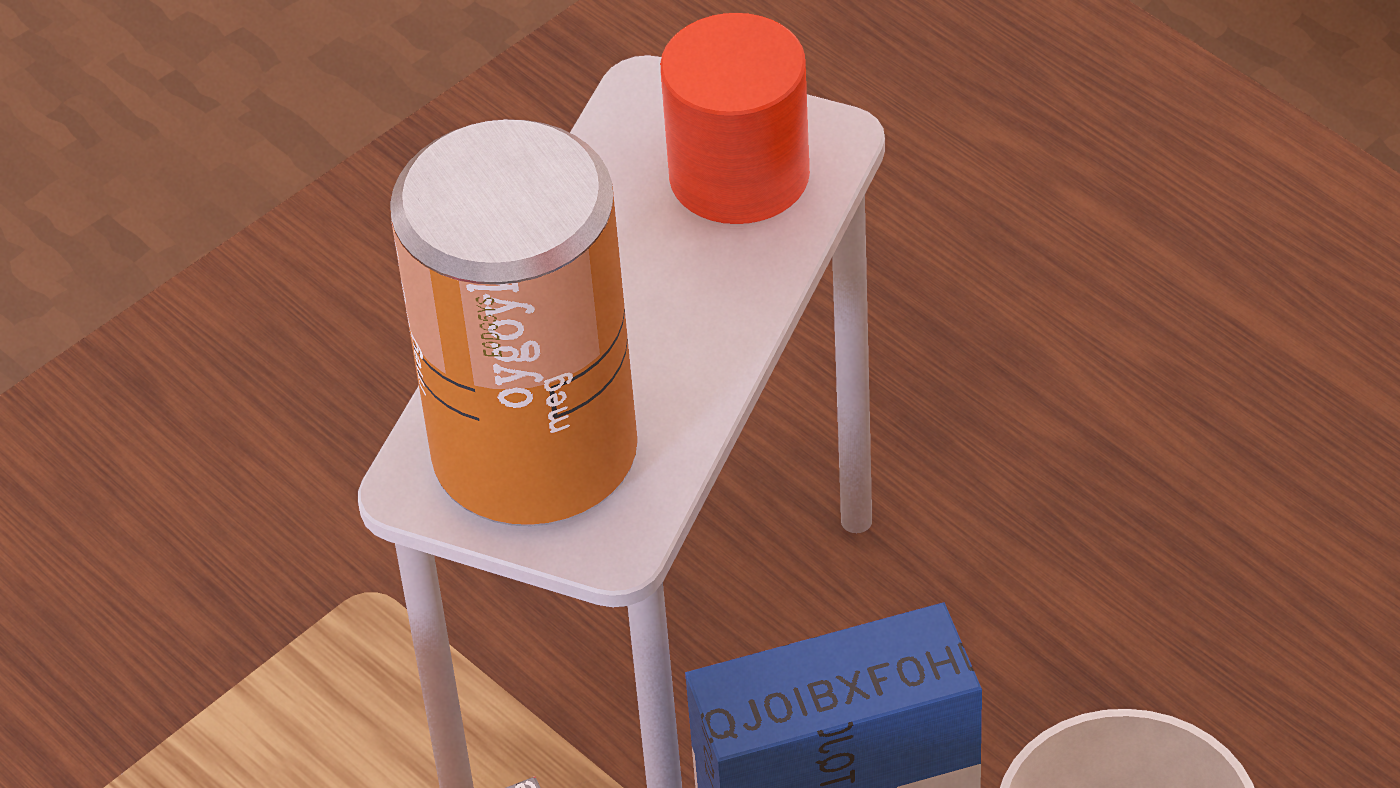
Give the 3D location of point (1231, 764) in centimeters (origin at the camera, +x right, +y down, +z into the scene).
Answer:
(17.9, 12.4, 123.3)

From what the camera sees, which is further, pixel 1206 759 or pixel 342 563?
pixel 342 563

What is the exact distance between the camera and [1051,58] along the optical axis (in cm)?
156.5

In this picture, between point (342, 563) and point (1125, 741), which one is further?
point (342, 563)

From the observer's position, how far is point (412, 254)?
3.514 feet

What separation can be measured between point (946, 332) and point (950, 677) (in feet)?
1.136

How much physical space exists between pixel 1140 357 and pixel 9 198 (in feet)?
5.035

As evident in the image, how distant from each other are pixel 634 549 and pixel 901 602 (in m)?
0.256

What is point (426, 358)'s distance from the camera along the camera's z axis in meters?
1.108

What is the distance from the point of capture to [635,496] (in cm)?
116.0

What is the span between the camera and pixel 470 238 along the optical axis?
106.9 cm

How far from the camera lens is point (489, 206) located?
42.38 inches

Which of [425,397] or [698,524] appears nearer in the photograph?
[425,397]

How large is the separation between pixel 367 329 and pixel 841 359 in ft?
0.796

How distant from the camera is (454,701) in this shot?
4.140 feet

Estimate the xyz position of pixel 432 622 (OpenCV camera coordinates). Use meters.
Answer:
(-0.089, 0.076, 1.224)

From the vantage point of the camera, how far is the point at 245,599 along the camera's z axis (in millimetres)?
1398

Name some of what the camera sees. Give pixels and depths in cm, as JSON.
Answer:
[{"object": "cylinder", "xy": [736, 117], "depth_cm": 119.4}]
